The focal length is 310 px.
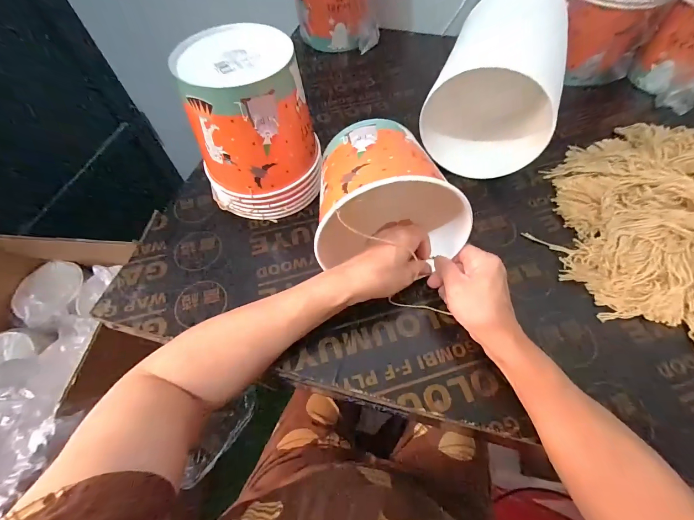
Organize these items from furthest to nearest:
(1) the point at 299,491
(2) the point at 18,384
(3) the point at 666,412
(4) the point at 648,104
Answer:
(4) the point at 648,104, (2) the point at 18,384, (3) the point at 666,412, (1) the point at 299,491

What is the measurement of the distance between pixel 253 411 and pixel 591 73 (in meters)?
0.912

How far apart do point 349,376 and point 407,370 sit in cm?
6.4

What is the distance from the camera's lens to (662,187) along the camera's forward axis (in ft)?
1.306

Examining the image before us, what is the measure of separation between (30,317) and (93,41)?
85.0cm

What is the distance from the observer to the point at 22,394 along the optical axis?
1.604ft

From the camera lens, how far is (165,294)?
1.278 feet

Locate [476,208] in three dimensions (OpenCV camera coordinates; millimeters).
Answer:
(195, -78, 467)

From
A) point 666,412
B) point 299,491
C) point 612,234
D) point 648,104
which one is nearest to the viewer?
point 299,491

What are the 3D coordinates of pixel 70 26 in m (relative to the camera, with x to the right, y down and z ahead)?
(-0.799, -0.674, 0.892)

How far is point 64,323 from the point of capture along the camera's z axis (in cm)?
60.0

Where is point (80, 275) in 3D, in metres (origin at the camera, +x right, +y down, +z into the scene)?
(-0.739, 0.044, 0.858)

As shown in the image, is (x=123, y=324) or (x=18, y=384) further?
(x=18, y=384)

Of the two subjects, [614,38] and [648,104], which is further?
[648,104]

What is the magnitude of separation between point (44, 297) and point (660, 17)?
4.478 ft

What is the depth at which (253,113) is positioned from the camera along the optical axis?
0.323m

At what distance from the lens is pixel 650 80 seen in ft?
1.818

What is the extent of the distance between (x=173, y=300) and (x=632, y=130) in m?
0.746

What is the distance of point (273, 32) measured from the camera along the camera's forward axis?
1.158 ft

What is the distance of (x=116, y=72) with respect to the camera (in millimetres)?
1037

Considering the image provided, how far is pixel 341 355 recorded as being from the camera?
0.346 m

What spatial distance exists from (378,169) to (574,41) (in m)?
0.548

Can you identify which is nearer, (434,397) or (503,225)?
(434,397)
